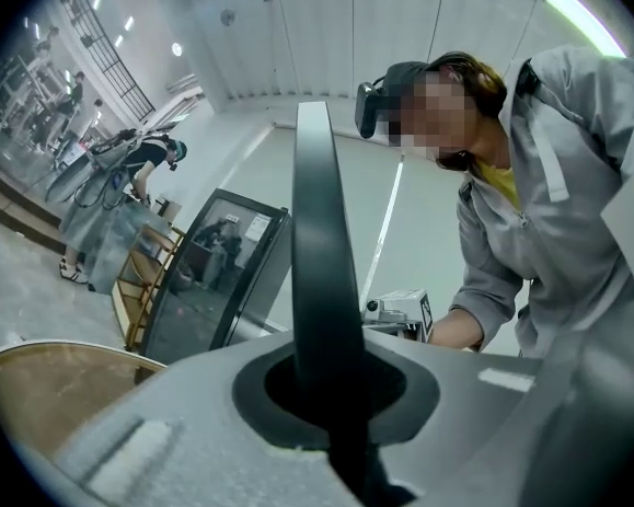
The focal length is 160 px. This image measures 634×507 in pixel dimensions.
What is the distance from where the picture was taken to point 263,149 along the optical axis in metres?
1.82

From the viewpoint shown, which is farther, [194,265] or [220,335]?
[194,265]

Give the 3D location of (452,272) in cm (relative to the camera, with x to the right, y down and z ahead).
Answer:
(112.0, 16.7, 112.9)

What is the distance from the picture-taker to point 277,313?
1175mm

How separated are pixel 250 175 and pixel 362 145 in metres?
1.33

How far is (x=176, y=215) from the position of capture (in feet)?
4.45

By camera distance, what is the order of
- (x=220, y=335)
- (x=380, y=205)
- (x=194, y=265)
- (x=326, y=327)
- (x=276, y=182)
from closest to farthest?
1. (x=326, y=327)
2. (x=220, y=335)
3. (x=194, y=265)
4. (x=380, y=205)
5. (x=276, y=182)

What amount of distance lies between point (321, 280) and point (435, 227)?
1595 millimetres

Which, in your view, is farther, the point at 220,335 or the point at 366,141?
the point at 366,141

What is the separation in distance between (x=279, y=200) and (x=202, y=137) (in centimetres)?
170.5

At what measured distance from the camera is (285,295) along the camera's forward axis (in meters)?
1.21

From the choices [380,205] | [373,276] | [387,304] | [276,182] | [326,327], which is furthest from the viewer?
[276,182]

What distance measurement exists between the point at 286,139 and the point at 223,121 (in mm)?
1106

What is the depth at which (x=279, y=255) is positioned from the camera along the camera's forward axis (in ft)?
2.34

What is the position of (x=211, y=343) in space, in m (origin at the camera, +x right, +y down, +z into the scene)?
(-0.360, 0.308, 0.483)

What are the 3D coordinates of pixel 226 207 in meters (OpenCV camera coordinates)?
(-0.377, -0.186, 0.627)

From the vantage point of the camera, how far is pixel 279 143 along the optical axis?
180.8cm

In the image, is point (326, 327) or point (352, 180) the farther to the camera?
point (352, 180)

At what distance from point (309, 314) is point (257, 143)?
7.949 feet

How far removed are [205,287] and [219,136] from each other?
2192mm

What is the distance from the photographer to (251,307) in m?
0.61

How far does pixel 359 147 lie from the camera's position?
1624mm

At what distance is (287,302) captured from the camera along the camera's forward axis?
3.892 ft
